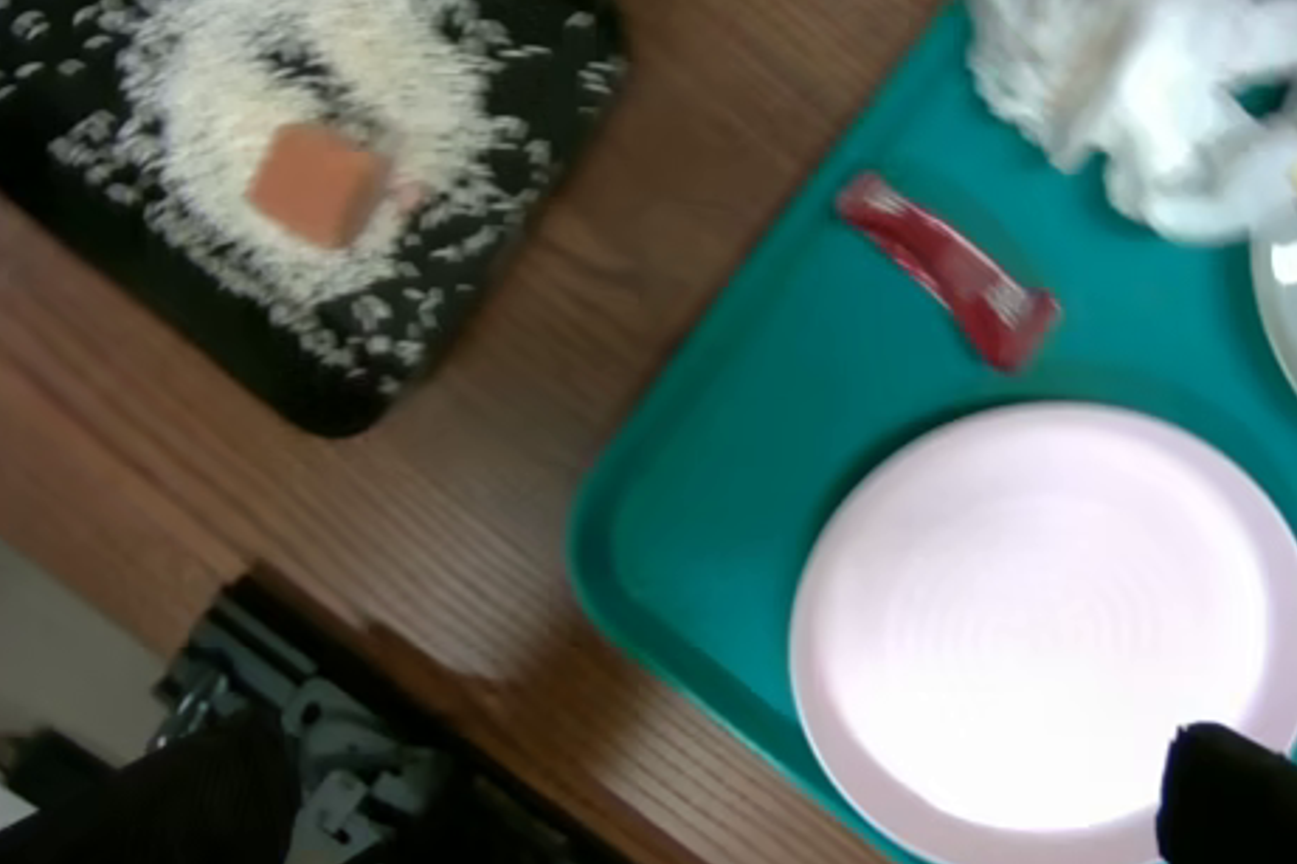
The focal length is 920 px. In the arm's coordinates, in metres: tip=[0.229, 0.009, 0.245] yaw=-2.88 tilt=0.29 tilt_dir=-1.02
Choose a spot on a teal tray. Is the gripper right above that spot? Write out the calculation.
Teal tray: pixel (825, 364)
Where the gripper would land: (786, 407)
Gap right in the image ≈ 0.014 m
Gap up in the image ≈ 0.017 m
Image right, in the arm's axes = (cos(yaw), sin(yaw)) = (cos(-2.88), sin(-2.88)) = (-0.966, -0.259)
Image up, in the arm's axes = (-sin(yaw), cos(yaw)) = (0.259, -0.966)
Move = gap right × image right + gap up × image up = 0.014 × (-0.966, -0.259) + 0.017 × (0.259, -0.966) = (-0.009, -0.020) m
New position = tip + move = (0.229, 0.009) + (-0.009, -0.020) = (0.220, -0.011) m
Length of the move = √((-0.009)² + (-0.020)²) = 0.022 m
Lined up (within 0.02 m)? 0.022 ≥ 0.02, so no
